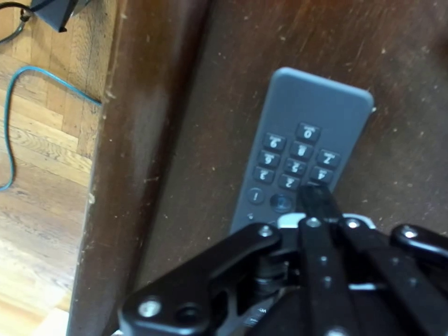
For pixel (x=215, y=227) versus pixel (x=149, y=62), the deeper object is pixel (x=215, y=227).
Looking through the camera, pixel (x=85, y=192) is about 112.1 cm away.
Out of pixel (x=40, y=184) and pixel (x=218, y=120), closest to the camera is pixel (x=218, y=120).
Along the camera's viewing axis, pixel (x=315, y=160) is 16.0 cm out.
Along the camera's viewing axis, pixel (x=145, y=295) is 9.1 cm out.
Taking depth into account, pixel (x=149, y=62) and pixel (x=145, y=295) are 10.8 cm apart.
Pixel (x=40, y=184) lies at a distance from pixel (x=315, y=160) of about 117.0 cm.
